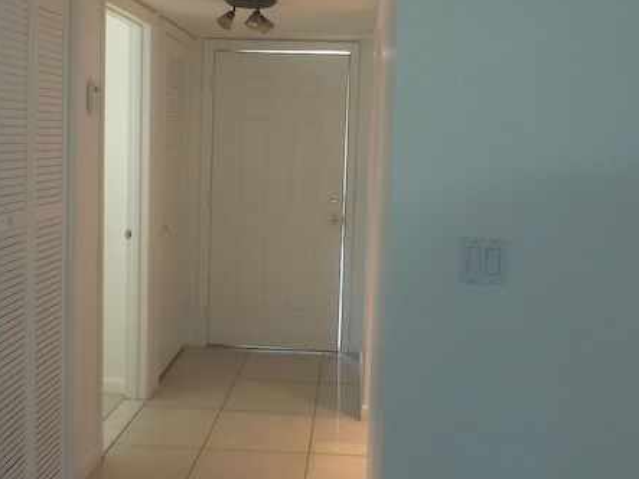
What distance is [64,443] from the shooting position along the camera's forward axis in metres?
2.68

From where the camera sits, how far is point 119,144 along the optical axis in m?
3.66

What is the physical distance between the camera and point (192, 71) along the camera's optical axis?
4287 millimetres

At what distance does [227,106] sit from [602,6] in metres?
3.15

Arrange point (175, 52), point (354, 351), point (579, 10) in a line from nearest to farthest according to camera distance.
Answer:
point (579, 10) < point (175, 52) < point (354, 351)

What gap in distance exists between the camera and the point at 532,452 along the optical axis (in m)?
1.62

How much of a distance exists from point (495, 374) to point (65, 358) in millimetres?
1709

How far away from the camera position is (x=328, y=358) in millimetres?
4503

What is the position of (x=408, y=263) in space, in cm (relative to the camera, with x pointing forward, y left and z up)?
(157, -20, -5)

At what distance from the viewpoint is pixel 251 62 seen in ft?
14.1

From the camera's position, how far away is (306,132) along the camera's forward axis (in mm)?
4355

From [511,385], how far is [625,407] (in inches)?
10.2

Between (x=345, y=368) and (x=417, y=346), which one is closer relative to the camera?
(x=417, y=346)

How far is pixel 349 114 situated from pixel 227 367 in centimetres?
176

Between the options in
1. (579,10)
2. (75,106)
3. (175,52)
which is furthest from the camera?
(175,52)

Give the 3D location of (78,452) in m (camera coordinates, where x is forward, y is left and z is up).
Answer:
(2.77, 0.96, -0.84)

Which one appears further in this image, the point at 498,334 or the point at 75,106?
the point at 75,106

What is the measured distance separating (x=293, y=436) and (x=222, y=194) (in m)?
1.75

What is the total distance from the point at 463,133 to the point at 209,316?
3346 millimetres

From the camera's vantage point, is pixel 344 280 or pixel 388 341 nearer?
pixel 388 341

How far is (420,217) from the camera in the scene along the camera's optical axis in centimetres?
155

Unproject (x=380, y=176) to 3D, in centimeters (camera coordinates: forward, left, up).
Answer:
(247, -22, 23)

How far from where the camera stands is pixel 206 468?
9.82ft
